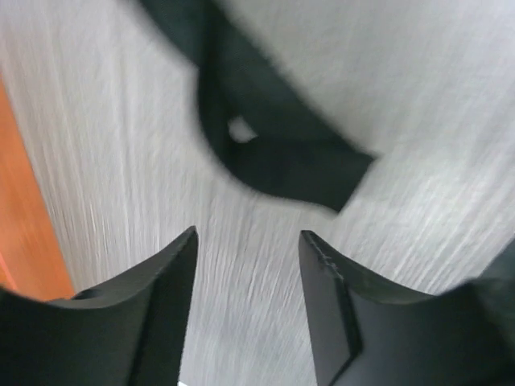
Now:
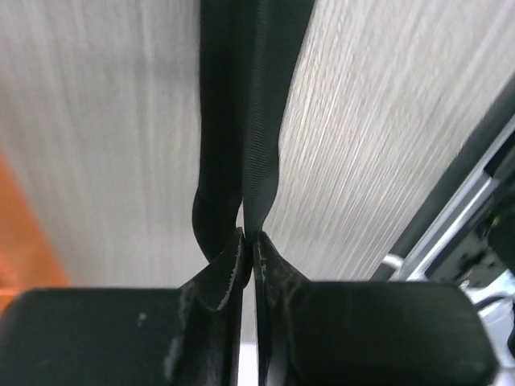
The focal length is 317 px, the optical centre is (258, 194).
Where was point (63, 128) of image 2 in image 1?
[63, 109]
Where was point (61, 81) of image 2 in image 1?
[61, 62]
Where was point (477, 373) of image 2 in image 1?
on the gripper
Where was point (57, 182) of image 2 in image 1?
[59, 164]
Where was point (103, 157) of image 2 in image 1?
[93, 146]
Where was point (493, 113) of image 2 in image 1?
out of view
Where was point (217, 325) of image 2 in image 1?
on the gripper
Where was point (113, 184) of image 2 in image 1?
[102, 177]
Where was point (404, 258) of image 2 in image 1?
hidden
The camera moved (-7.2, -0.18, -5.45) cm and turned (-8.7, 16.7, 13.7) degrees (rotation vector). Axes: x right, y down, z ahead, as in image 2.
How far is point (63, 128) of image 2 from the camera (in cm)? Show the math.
Match in image 1: (63, 109)
Lens distortion: small
Without the rotation = (63, 109) rotated by (8.7, -16.7, -13.7) degrees = (-143, 101)
Parallax in x = -143 - 63 = -206 px
Pixels from centre = -143 - 258 = -401 px
Depth = (focal length * move right - pixels from centre * move ahead) / parallax = (317 * (-7.2) - (-401) * (-5.45)) / (-206) = (-2282.4 - 2185.45) / (-206) = -4467.85 / (-206) = 21.7 cm
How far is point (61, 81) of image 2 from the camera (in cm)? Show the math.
Match in image 1: (61, 62)
Lens distortion: small
Without the rotation = (61, 62) rotated by (8.7, -16.7, -13.7) degrees = (-176, 35)
Parallax in x = -176 - 61 = -237 px
Pixels from centre = -176 - 258 = -434 px
Depth = (focal length * move right - pixels from centre * move ahead) / parallax = (317 * (-7.2) - (-434) * (-5.45)) / (-237) = (-2282.4 - 2365.3) / (-237) = -4647.7 / (-237) = 19.6 cm
